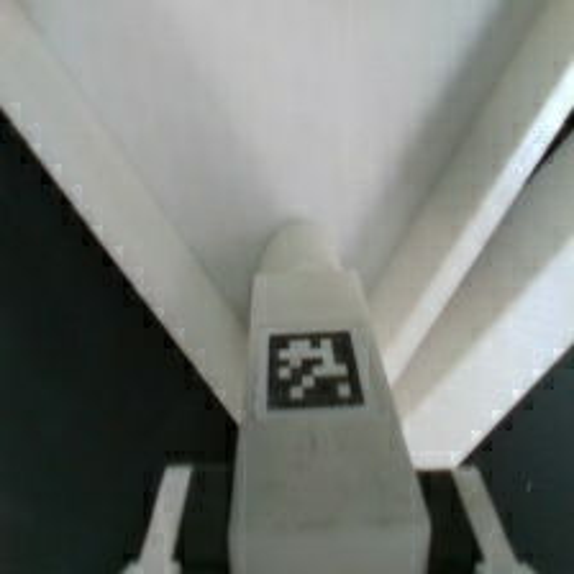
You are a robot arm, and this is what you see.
Query: From where this photo was taken, how far away is the surface at (541,534)? I need it in mm.
Result: 183 mm
Query: What depth does the camera see the surface at (518,280) at? I need it in mm.
Result: 135 mm
Query: does the surface at (3,98) sit further than 70 mm away from the lens
True or false?
Result: True
Query: What's the camera depth reading for the surface at (80,298)? I need it in mm.
Result: 146 mm
Query: Report the depth value at the surface at (111,272). I need it in mm.
Result: 145 mm
Query: For this image, determine the depth of the surface at (142,377). I need it in mm.
Result: 154 mm
